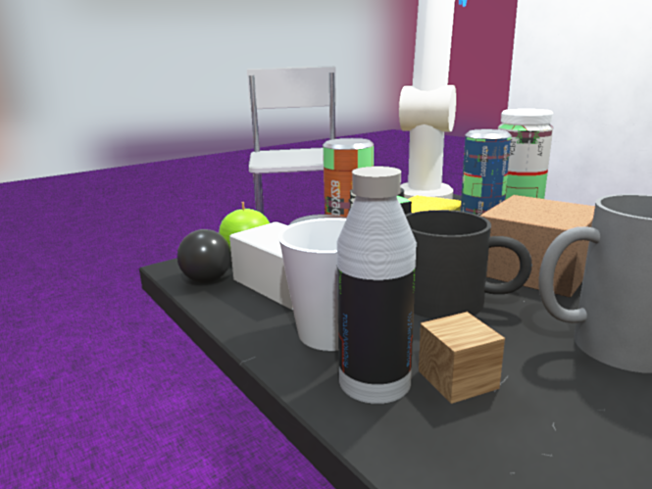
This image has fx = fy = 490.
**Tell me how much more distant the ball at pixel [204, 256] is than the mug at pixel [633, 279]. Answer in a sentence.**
The ball at pixel [204, 256] sits deeper in the scene than the mug at pixel [633, 279], by 151 mm.

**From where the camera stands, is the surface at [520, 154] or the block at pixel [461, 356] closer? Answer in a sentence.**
Of the surface at [520, 154] and the block at pixel [461, 356], the one in front from the camera's view is the block at pixel [461, 356].

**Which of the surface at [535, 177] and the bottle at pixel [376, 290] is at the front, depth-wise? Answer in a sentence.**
Between the surface at [535, 177] and the bottle at pixel [376, 290], the one that comes first in depth is the bottle at pixel [376, 290].

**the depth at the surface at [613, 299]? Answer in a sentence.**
The depth of the surface at [613, 299] is 351 mm.

